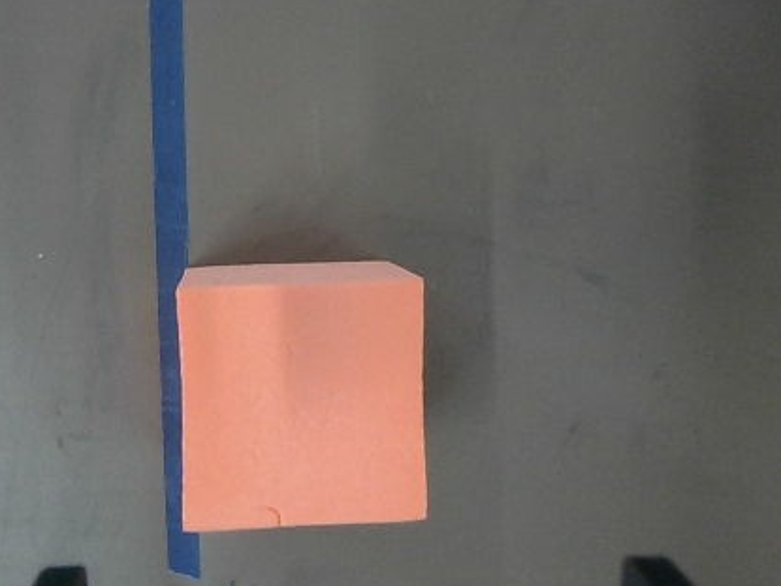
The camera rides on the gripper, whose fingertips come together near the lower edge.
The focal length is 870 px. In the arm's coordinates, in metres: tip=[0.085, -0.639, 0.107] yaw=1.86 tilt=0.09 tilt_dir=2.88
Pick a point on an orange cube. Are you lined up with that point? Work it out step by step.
Orange cube: at (300, 353)
Going straight down, the gripper lands at: (324, 497)
Gap right in the picture ≈ -0.005 m
Gap up in the picture ≈ 0.036 m
Picture right, in the arm's axes = (cos(yaw), sin(yaw)) = (cos(1.86), sin(1.86)) = (-0.285, 0.958)
Picture up, in the arm's axes = (-sin(yaw), cos(yaw)) = (-0.958, -0.285)
Move = gap right * picture right + gap up * picture up = -0.005 * (-0.285, 0.958) + 0.036 * (-0.958, -0.285) = (-0.033, -0.015) m
Goal = tip + move = (0.085, -0.639) + (-0.033, -0.015) = (0.052, -0.654) m
Distance to move = sqrt((-0.033)^2 + (-0.015)^2) = 0.036 m
Lined up (within 0.02 m)? 0.036 >= 0.02, so no
